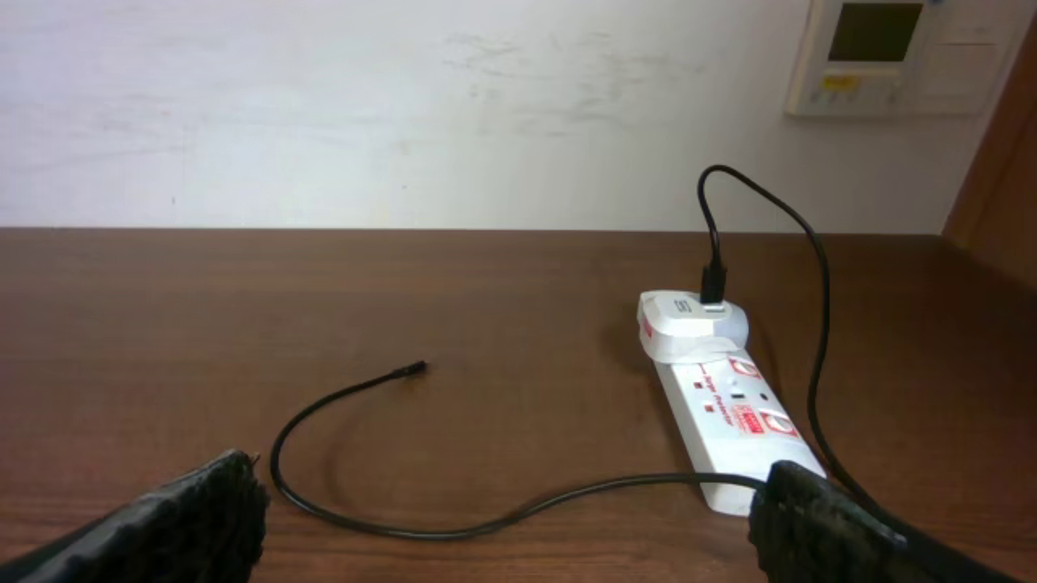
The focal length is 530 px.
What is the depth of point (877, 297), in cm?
51.4
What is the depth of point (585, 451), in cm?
32.9
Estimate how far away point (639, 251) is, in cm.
58.9
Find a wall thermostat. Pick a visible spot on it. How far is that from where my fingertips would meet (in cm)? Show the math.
Where the fingertips would meet: at (512, 482), depth ≈ 9.5 cm
Wall thermostat: at (891, 55), depth ≈ 54.1 cm
Ahead = object depth - fingertip depth = 54.1 - 9.5 = 44.6 cm
Right of the fingertips ≈ 39.3 cm
Down from the fingertips ≈ -27.8 cm
Total distance = √(ahead² + right² + down²) = √(44.6² + 39.3² + (-27.8)²) = 65.6 cm
